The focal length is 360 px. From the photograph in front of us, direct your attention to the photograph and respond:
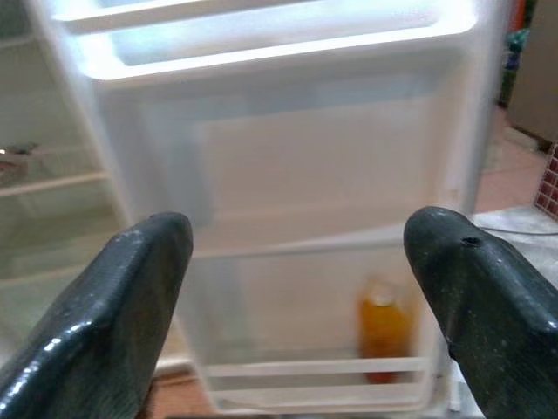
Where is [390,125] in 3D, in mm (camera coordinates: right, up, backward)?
(107, 83, -353)

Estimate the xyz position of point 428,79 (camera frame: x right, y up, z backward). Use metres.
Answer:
(0.133, 0.116, -0.322)

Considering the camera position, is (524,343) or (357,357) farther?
(357,357)

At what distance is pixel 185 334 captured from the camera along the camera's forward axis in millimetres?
514

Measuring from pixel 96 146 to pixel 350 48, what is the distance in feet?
0.834

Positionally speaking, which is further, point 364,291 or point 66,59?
point 364,291

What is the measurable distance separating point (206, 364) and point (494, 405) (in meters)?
0.546

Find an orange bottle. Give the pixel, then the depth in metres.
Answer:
(383,328), 0.521 metres

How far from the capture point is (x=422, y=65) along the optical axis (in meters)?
0.310

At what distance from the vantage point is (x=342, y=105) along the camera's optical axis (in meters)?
0.338

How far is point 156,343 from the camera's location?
0.244 ft

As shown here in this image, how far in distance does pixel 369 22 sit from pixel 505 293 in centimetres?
31.6

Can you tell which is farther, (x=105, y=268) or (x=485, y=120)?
(x=485, y=120)

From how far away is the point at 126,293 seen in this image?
0.206 feet

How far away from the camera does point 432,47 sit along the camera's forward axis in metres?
0.292

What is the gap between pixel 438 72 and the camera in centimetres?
31.4

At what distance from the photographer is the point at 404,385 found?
0.555 meters

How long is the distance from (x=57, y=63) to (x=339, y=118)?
0.254 m
